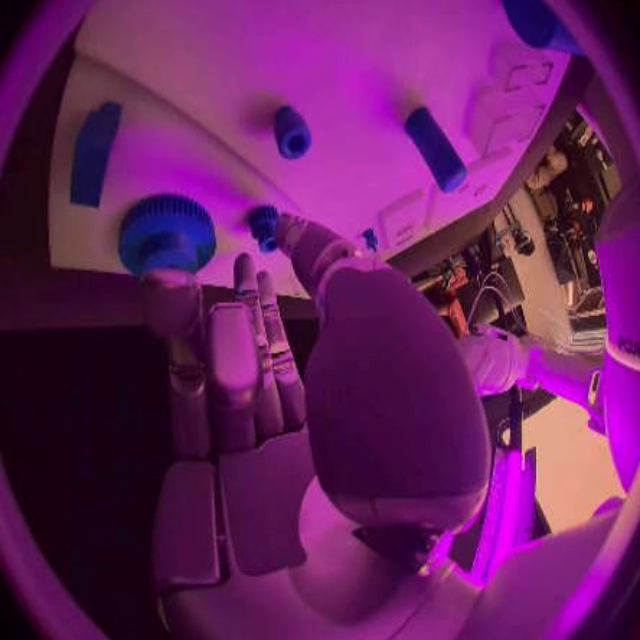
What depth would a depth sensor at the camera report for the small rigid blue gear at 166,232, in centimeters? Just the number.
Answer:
8.3
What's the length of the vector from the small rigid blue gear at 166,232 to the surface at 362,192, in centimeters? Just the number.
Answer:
13.5
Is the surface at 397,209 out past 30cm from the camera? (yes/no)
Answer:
No.
